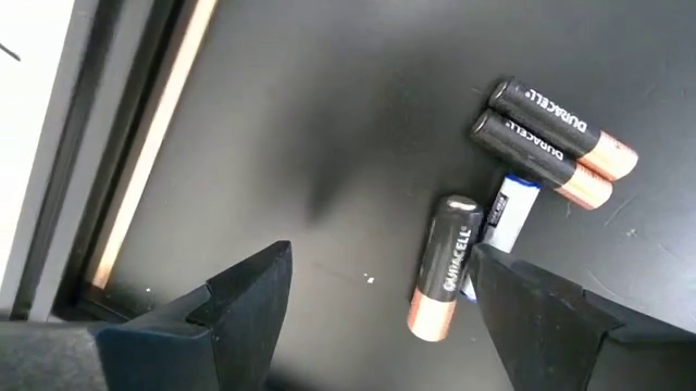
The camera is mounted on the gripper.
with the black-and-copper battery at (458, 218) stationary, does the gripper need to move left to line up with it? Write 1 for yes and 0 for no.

0

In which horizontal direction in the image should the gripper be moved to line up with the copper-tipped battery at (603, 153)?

right

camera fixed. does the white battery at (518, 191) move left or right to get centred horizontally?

left

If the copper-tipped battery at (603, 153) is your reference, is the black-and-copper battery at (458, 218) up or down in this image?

down

